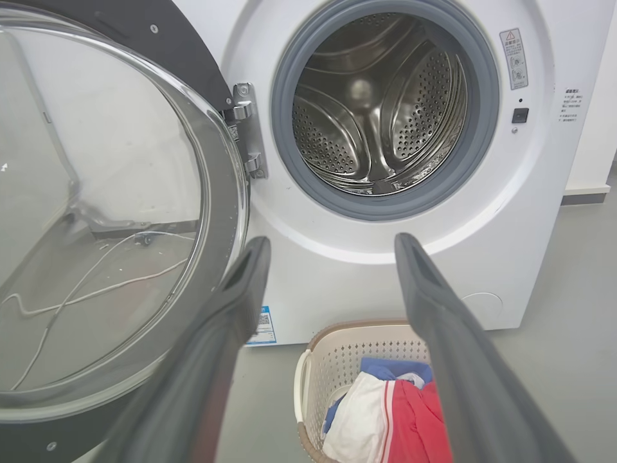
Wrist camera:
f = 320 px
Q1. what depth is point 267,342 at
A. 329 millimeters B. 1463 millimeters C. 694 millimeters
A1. C

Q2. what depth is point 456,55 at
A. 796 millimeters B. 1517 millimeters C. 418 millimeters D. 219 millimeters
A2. C

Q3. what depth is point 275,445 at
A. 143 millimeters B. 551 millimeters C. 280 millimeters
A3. B

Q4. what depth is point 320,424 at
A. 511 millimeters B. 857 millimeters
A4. A

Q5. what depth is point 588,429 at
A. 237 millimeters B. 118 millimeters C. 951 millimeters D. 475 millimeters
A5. D

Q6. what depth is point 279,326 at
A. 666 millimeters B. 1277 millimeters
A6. A

